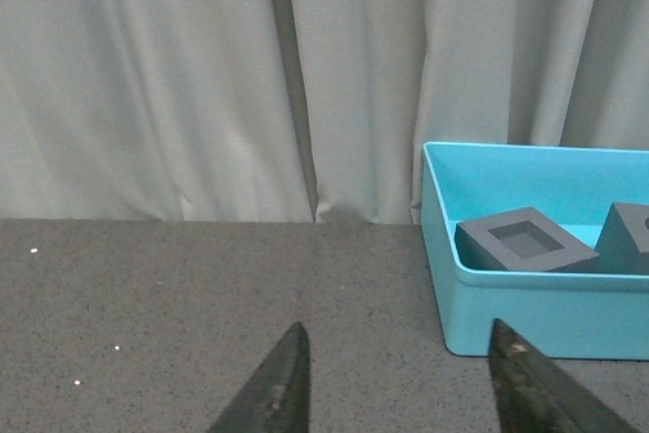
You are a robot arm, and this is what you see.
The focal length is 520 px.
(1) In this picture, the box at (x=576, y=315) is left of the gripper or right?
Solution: Pretty sure it's right.
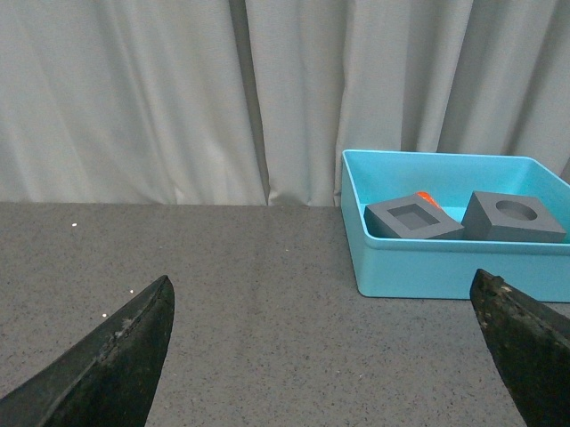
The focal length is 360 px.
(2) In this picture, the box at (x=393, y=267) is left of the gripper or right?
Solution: Pretty sure it's right.
